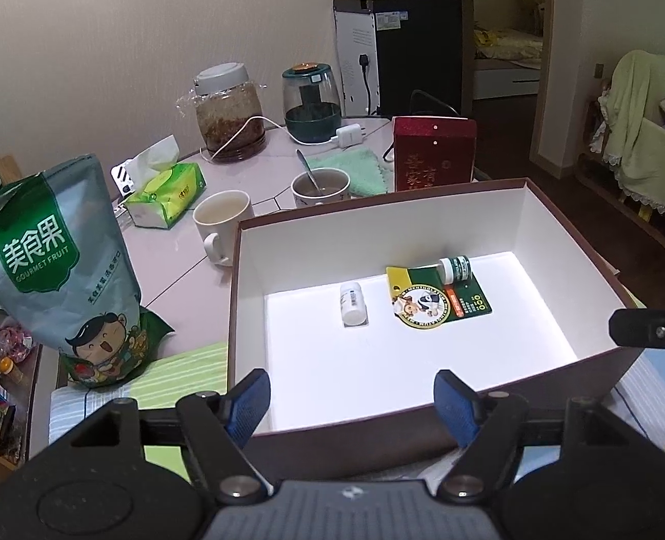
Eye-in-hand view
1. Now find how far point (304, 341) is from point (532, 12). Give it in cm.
I'd say 473.9 cm.
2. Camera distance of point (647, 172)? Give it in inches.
Depth: 53.9 in.
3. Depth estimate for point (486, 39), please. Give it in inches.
Roughly 107.3 in from the viewpoint.
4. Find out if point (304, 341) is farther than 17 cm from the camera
Yes.
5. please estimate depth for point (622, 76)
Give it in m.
Somewhere near 1.321 m.
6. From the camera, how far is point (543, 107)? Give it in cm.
Maybe 184.2 cm.
